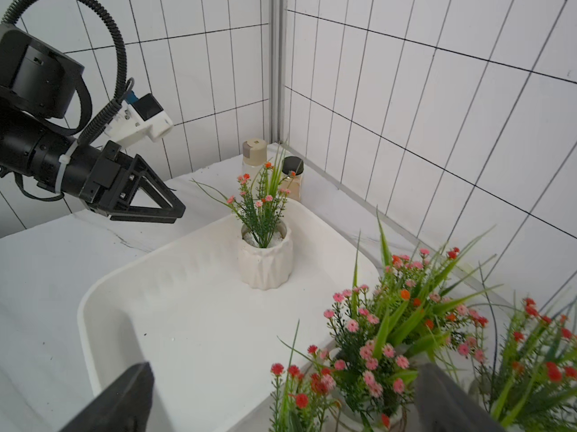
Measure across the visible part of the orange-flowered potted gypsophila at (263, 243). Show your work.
True span ≈ 17.2 cm
Edge pixels: (240, 175), (278, 286)
Span in the image = √((278 − 240)² + (286 − 175)²) = 117 px
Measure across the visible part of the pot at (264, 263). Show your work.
True span ≈ 8.5 cm
Edge pixels: (238, 258), (293, 254)
Span in the image = √((293 − 238)² + (258 − 254)²) = 55 px
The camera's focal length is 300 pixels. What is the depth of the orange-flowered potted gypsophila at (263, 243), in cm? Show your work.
Distance from the camera = focal length × true span ÷ span in the image = 300 × 17.2 ÷ 117 = 44.1 cm
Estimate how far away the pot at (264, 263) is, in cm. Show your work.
Distance from the camera = focal length × true span ÷ span in the image = 300 × 8.5 ÷ 55 = 46.4 cm
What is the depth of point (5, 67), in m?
0.268
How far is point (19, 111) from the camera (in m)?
0.297
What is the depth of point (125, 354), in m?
0.394
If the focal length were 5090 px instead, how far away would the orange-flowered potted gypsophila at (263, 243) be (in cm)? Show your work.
Distance from the camera = focal length × true span ÷ span in the image = 5090 × 17.2 ÷ 117 = 748.3 cm
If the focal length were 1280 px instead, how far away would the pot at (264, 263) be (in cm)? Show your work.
Distance from the camera = focal length × true span ÷ span in the image = 1280 × 8.5 ÷ 55 = 197.8 cm
